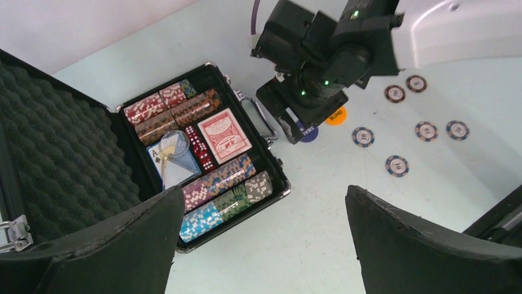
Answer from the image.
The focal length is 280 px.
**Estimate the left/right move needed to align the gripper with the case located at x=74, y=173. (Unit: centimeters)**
23.8 cm left

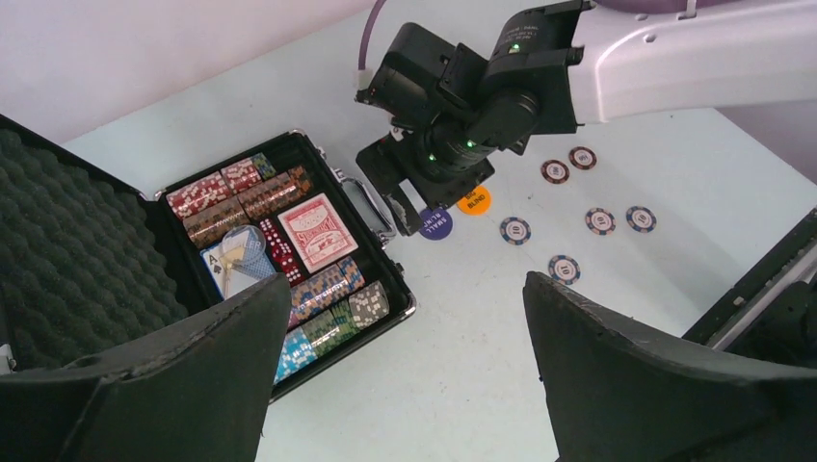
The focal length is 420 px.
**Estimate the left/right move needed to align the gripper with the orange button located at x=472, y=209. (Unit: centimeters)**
8.6 cm right

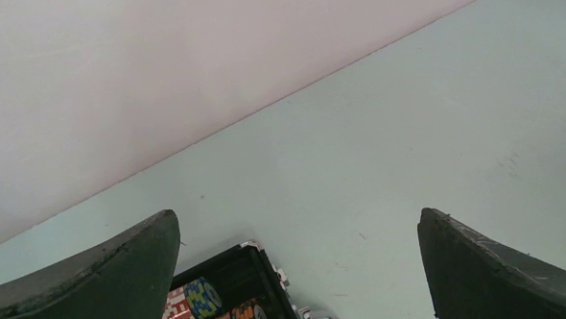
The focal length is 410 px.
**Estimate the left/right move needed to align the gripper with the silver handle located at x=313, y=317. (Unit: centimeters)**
1.2 cm right

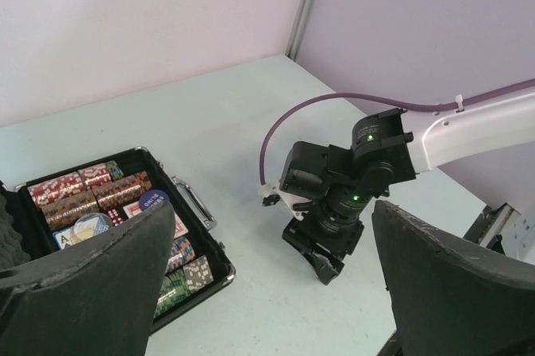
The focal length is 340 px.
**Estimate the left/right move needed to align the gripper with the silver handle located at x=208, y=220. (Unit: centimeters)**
11.3 cm left

